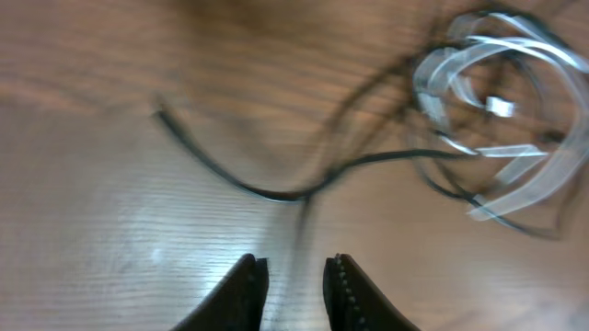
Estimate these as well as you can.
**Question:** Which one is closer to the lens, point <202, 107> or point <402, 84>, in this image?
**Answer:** Point <202, 107>

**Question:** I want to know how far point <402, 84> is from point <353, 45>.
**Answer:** 2.1 in

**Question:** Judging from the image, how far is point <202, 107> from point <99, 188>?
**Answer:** 3.4 in

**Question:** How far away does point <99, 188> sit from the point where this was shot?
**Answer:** 7.8 in

